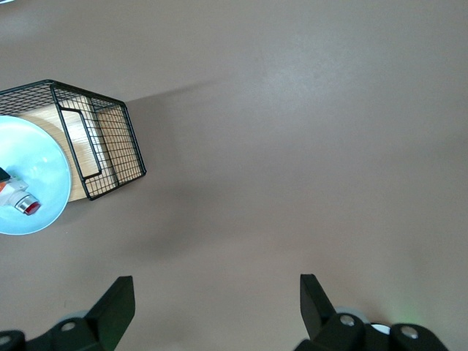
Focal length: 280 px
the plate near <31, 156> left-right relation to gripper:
Left.
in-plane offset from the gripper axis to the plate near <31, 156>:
30.6 cm to the left; 5.8 cm up.
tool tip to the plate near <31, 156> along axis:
28.7 cm.
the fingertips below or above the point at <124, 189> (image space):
Below.
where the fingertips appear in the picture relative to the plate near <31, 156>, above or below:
Below.
